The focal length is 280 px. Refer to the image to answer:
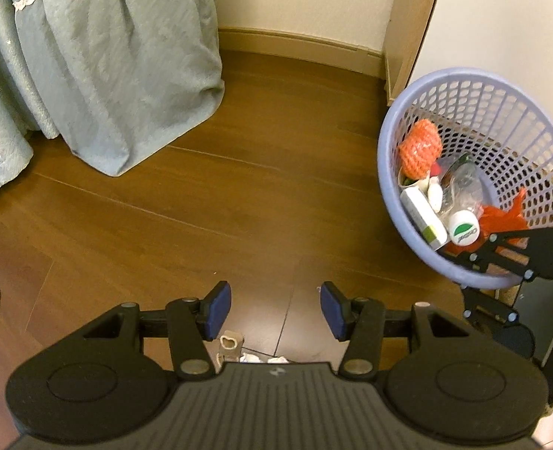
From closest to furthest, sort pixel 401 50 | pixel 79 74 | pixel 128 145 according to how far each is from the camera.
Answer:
pixel 79 74 < pixel 401 50 < pixel 128 145

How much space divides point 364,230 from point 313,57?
0.51 metres

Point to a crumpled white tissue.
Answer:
(255, 358)

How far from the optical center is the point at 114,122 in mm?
382

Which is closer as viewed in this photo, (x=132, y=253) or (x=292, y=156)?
(x=132, y=253)

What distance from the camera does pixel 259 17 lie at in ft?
1.91

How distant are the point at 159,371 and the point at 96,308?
370mm

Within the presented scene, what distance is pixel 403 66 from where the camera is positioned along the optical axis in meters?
0.34

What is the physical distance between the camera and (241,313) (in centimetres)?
34.4

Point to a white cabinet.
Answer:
(500, 38)

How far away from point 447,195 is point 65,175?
66.1 centimetres

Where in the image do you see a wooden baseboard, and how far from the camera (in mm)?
(303, 51), 635 mm

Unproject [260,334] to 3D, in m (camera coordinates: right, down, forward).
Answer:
(-0.020, 0.136, 0.331)

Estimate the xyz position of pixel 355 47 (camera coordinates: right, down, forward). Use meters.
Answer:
(0.196, -0.445, 0.580)

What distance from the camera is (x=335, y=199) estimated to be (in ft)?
1.43

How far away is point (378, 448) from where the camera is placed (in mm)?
35

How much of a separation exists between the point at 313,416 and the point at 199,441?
0.89 inches

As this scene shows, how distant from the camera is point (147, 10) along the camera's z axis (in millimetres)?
282

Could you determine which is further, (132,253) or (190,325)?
(132,253)

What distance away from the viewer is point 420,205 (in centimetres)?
25.2

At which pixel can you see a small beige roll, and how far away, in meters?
(230, 342), 0.307 meters
